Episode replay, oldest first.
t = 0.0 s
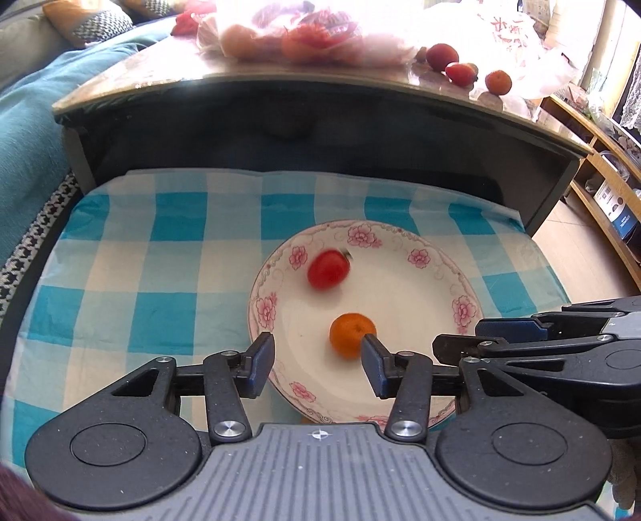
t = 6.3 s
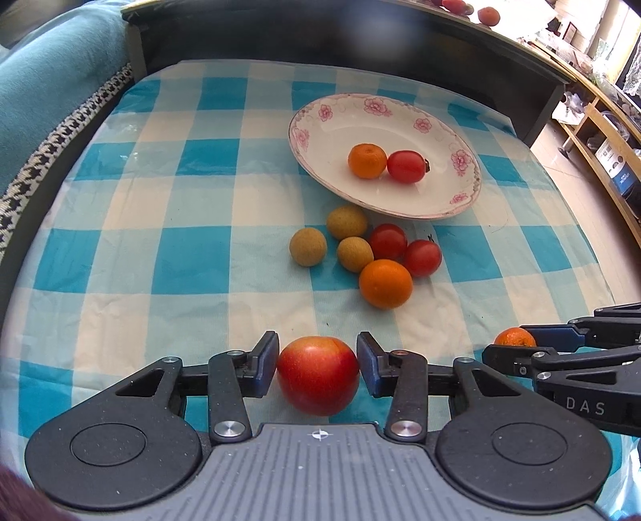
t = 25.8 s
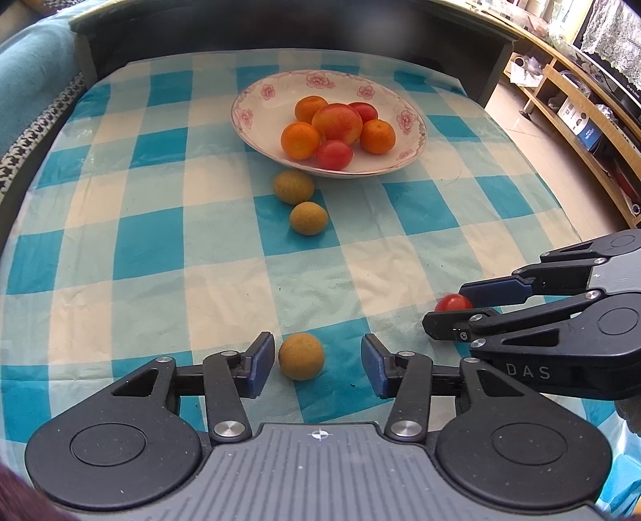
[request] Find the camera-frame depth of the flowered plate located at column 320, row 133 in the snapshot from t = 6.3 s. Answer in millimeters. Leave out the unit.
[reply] 274
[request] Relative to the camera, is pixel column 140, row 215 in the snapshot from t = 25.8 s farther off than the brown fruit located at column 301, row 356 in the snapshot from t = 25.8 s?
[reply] Yes
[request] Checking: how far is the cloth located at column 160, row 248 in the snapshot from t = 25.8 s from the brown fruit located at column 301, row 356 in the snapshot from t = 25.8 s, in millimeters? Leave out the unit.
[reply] 128
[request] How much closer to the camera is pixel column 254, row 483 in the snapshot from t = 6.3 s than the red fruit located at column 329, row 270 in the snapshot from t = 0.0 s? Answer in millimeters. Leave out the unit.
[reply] 194
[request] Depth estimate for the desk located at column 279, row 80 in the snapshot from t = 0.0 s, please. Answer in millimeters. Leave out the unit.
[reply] 198
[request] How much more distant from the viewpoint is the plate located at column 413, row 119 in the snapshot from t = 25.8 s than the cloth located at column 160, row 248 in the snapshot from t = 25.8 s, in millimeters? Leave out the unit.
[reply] 72
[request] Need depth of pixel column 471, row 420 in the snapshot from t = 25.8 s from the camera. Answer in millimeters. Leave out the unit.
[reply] 58
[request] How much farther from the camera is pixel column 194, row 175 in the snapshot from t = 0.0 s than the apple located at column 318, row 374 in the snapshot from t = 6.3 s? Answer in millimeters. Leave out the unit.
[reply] 148
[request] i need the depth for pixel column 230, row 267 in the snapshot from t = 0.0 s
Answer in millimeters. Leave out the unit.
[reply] 259
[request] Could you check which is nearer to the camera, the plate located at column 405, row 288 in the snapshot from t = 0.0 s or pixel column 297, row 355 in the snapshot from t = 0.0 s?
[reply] pixel column 297, row 355 in the snapshot from t = 0.0 s
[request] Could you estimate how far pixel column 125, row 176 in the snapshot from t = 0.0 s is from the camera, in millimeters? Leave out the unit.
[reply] 248
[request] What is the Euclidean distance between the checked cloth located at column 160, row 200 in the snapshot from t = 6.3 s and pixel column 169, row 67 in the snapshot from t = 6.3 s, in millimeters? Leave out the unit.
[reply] 204
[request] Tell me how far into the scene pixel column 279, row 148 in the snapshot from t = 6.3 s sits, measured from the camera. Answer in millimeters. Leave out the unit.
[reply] 273
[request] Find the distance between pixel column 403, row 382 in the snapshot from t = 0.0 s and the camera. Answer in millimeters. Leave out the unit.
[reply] 85
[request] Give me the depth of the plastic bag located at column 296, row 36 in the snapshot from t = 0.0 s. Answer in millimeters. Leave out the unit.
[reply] 183
